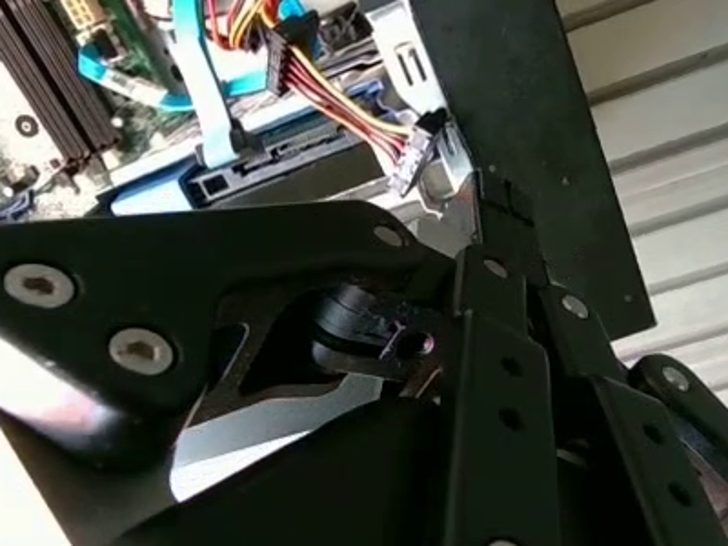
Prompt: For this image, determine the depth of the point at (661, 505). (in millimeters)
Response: about 80 mm

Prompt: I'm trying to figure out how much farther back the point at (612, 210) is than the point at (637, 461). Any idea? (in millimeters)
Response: about 117 mm

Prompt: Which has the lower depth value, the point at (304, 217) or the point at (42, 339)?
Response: the point at (42, 339)

